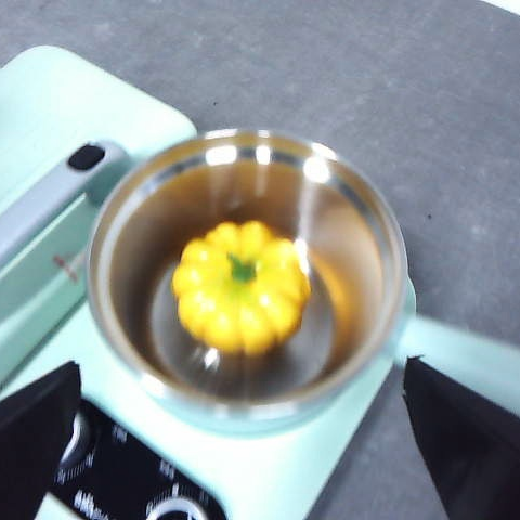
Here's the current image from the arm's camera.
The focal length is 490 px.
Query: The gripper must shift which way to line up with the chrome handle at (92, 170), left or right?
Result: left
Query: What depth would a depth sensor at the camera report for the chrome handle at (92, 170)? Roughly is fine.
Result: 28 cm
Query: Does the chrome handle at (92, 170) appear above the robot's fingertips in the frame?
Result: yes
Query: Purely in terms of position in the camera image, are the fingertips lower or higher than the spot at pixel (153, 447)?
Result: higher
